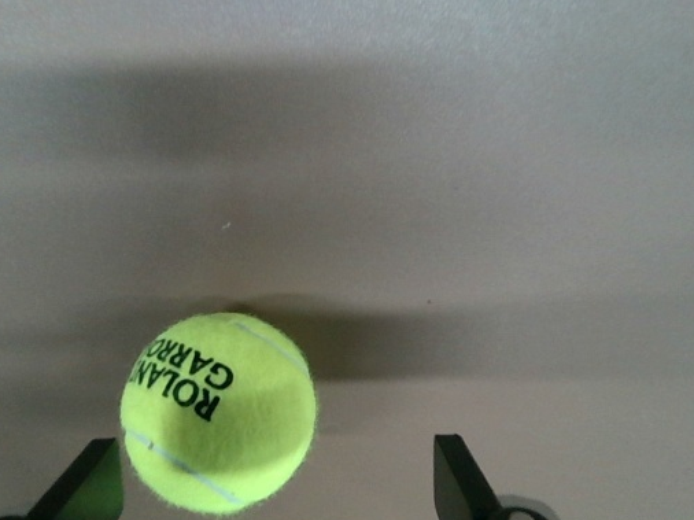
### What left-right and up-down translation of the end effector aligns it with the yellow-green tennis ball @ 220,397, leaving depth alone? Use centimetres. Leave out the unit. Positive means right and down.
(-1.8, -1.6)

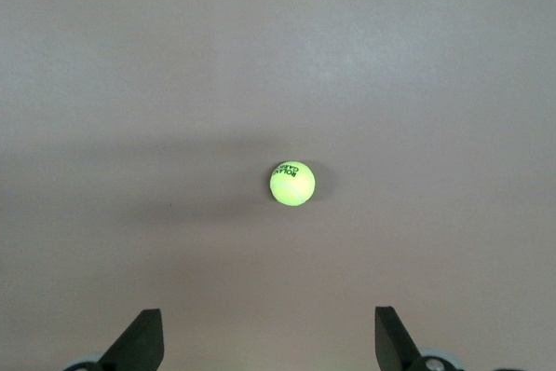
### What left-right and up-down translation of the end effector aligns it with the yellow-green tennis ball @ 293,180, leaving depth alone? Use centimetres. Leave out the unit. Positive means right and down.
(1.6, -2.0)

